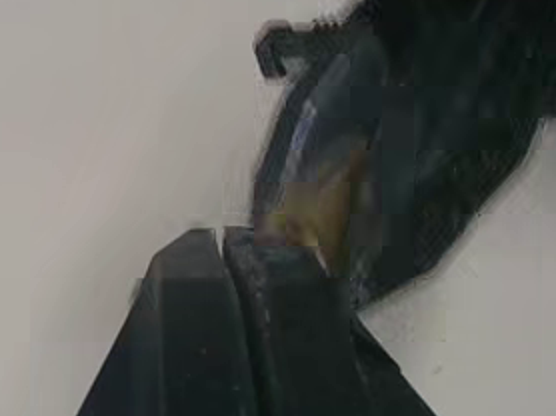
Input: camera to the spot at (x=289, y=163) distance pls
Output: I'd say 12.7 cm.
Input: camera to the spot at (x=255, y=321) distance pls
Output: I'd say 7.2 cm.
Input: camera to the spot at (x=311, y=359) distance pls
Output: I'd say 6.9 cm.
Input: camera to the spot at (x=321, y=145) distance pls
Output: I'd say 12.6 cm.
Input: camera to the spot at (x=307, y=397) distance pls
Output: I'd say 6.6 cm.
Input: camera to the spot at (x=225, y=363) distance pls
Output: I'd say 6.8 cm.
